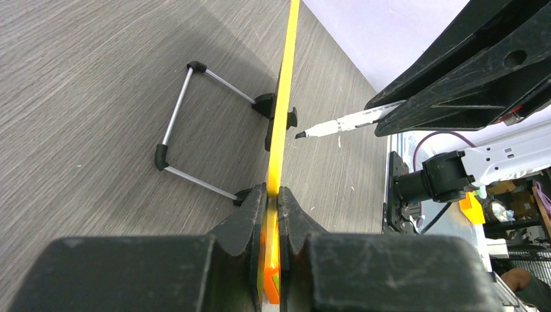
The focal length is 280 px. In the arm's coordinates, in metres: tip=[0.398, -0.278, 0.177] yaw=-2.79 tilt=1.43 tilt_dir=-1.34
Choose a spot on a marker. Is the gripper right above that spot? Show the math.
Marker: at (366, 117)
Spot straight below the gripper: (164, 243)
Offset right in the picture ≈ 0.051 m
Offset up in the picture ≈ 0.053 m
Picture right, in the arm's axes = (cos(yaw), sin(yaw)) = (cos(-2.79), sin(-2.79)) = (-0.939, -0.344)
Picture up, in the arm's axes = (-sin(yaw), cos(yaw)) = (0.344, -0.939)
Move = offset right × picture right + offset up × picture up = 0.051 × (-0.939, -0.344) + 0.053 × (0.344, -0.939) = (-0.030, -0.067) m
Goal = tip + move = (0.398, -0.278) + (-0.030, -0.067) = (0.368, -0.345) m
Length of the move = √((-0.030)² + (-0.067)²) = 0.073 m
Lined up (within 0.02 m)? 0.073 ≥ 0.02, so no
